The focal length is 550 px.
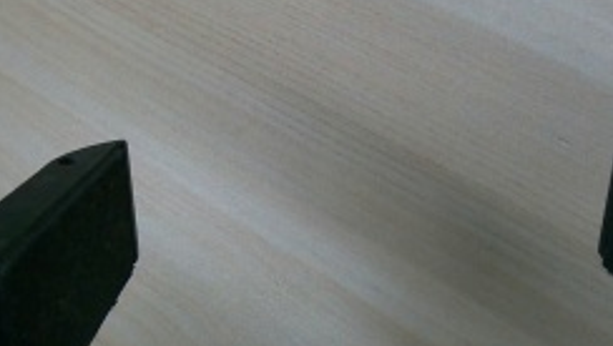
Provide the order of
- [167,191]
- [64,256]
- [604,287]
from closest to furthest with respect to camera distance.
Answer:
1. [64,256]
2. [604,287]
3. [167,191]

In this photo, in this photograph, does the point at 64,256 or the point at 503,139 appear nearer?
the point at 64,256

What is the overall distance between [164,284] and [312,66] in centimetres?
8.1

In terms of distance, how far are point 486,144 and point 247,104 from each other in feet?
0.234

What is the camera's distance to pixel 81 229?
0.079 metres

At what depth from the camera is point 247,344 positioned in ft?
0.539

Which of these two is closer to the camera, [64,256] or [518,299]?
[64,256]

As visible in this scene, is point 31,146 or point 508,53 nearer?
point 508,53

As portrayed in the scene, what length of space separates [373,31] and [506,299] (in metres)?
0.083

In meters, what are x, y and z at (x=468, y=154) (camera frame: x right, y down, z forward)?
(0.045, -0.005, 0.150)

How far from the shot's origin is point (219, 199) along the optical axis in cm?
16.8

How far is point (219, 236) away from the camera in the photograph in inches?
6.61

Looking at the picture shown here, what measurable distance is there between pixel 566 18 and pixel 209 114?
10.7 cm

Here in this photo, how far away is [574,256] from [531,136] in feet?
0.109

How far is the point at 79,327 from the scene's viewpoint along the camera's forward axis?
3.15 inches

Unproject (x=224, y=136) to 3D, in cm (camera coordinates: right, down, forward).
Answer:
(-2.5, -1.1, 16.9)

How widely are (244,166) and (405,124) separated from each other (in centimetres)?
5.0

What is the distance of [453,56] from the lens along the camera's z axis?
15.2cm

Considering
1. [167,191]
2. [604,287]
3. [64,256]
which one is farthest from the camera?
[167,191]

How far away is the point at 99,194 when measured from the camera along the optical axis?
84mm

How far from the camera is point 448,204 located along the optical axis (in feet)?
0.495

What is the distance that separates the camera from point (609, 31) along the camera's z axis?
141 millimetres

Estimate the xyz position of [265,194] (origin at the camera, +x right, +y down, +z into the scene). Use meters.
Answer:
(-0.012, 0.006, 0.165)
